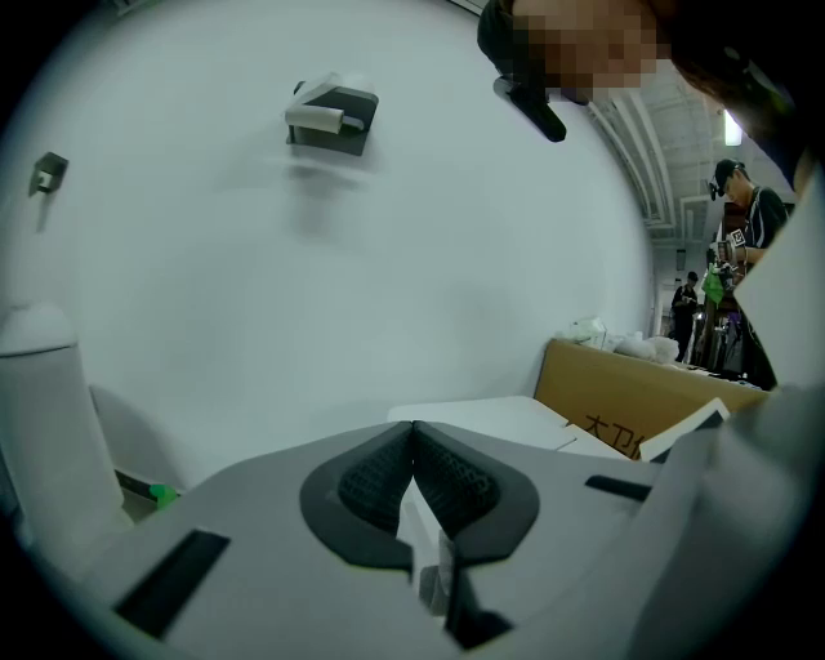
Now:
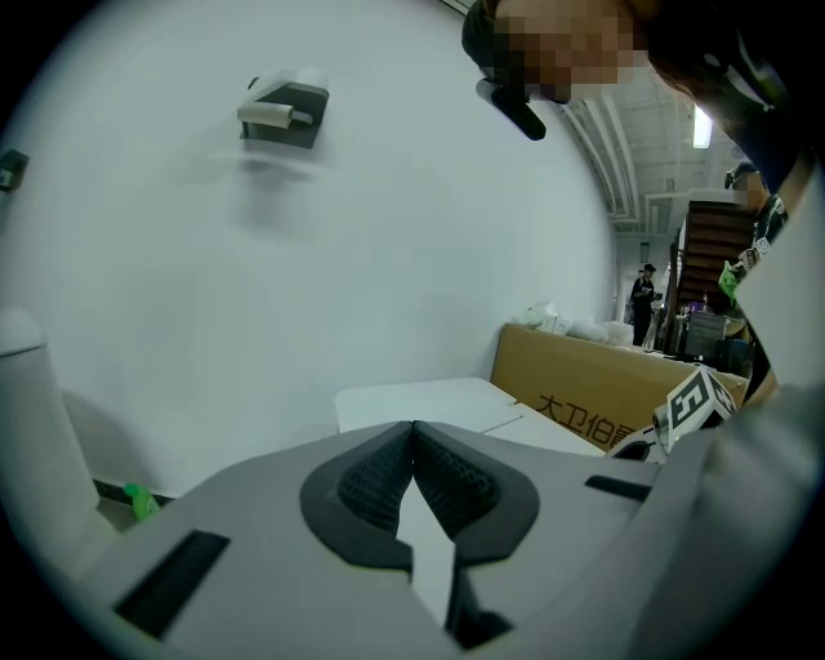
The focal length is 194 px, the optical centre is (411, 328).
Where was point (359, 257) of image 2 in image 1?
[408, 267]
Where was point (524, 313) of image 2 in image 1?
[569, 328]
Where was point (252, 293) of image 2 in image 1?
[297, 301]
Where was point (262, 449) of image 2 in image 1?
hidden
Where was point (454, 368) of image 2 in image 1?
[497, 384]
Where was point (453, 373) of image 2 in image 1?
[496, 389]
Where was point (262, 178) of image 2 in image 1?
[309, 184]
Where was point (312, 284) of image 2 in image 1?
[361, 294]
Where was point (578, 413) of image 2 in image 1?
[624, 434]
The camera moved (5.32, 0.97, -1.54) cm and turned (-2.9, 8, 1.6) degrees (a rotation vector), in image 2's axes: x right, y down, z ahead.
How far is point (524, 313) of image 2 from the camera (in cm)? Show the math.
In image 1: (569, 328)
Lens distortion: too large to triangulate
Depth by eye ≈ 76.2 cm
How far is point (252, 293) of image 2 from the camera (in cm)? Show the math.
In image 1: (297, 301)
Lens distortion: too large to triangulate
Depth by eye ≈ 33.9 cm
